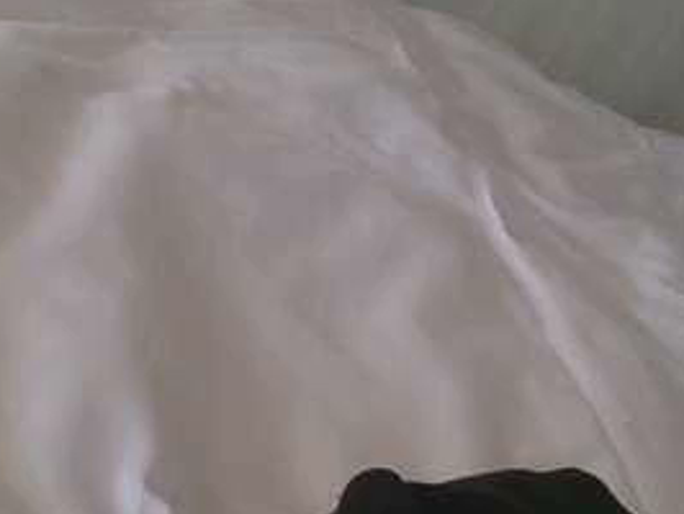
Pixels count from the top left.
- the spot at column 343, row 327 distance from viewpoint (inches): 14.2
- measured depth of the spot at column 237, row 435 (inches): 10.8
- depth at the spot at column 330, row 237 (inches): 16.7
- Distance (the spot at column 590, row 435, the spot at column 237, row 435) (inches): 5.8
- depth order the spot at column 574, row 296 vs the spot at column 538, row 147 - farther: spot at column 538, row 147
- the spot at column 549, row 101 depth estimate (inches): 44.7
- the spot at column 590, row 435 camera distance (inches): 14.3
